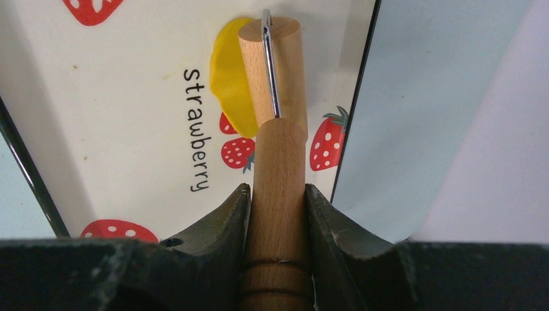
**Question:** ok so the point at (84, 202) and the point at (150, 222), which one is further away from the camera in this shot
A: the point at (150, 222) B: the point at (84, 202)
**Answer:** A

**Question:** Estimate the camera's range to the point at (26, 155).
A: 0.31m B: 0.11m C: 0.15m D: 0.22m
**Answer:** C

**Question:** the point at (13, 208) vs the point at (231, 234), which is further away
A: the point at (13, 208) B: the point at (231, 234)
**Answer:** A

**Question:** What's the camera's distance to the point at (296, 201)?
A: 0.12m B: 0.03m C: 0.02m D: 0.06m
**Answer:** A

**Question:** How far away from the viewer does the point at (445, 131) sit?
A: 0.49m B: 0.80m C: 0.30m D: 0.18m
**Answer:** A

